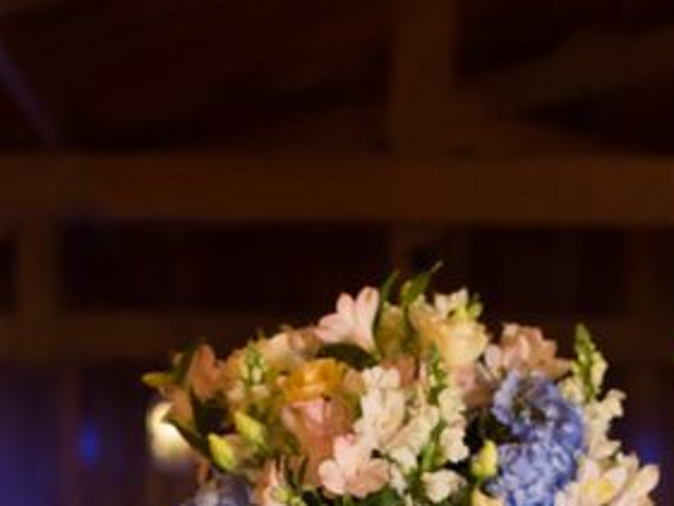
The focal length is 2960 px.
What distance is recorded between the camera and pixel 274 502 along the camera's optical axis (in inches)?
107

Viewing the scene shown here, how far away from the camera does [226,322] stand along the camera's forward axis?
13983 mm

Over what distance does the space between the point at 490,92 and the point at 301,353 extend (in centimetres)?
1160

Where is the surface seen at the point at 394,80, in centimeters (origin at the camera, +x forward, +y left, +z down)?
(1103, -21, -64)

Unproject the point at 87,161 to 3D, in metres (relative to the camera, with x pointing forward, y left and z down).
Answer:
(11.01, 0.93, -0.34)

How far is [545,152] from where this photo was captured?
13.7 metres

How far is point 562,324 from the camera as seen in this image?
14472mm

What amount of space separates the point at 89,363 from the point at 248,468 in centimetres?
1191

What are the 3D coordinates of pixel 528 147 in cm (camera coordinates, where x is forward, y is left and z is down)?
(1377, -89, -49)

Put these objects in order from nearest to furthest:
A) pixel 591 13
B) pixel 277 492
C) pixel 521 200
pixel 277 492
pixel 521 200
pixel 591 13

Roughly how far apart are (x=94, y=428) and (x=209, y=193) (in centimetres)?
464

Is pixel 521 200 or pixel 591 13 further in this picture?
pixel 591 13

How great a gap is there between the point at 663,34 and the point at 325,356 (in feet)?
37.6

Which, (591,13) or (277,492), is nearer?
(277,492)

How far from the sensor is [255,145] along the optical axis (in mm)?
15278

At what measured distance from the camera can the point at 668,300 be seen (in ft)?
50.9

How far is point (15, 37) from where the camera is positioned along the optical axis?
1151 cm

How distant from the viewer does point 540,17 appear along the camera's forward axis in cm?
1397

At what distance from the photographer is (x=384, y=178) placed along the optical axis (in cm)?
1094

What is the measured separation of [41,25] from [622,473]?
30.4 feet

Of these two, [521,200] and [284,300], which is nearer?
[521,200]

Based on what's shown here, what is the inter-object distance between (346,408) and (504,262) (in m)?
12.9

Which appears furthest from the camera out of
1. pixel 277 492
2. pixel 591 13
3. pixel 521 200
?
pixel 591 13
